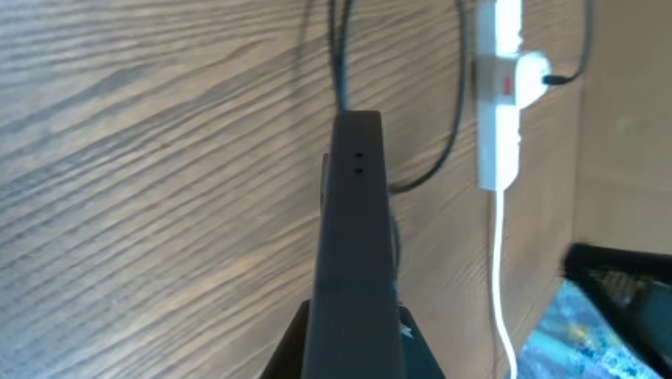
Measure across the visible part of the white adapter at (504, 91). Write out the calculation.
Actual size ≈ 6.8 cm
Edges: (477, 91), (546, 91)
Size in pixels = 546 - 477 = 69 px
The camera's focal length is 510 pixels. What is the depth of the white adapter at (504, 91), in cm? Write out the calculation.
Depth = focal length * actual size / size in pixels = 510 * 6.8 / 69 = 50.3 cm
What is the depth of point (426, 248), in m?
0.493
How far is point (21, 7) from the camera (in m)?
0.195
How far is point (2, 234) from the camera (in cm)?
20.1
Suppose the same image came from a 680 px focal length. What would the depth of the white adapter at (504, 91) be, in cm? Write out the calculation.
Depth = focal length * actual size / size in pixels = 680 * 6.8 / 69 = 67.0 cm
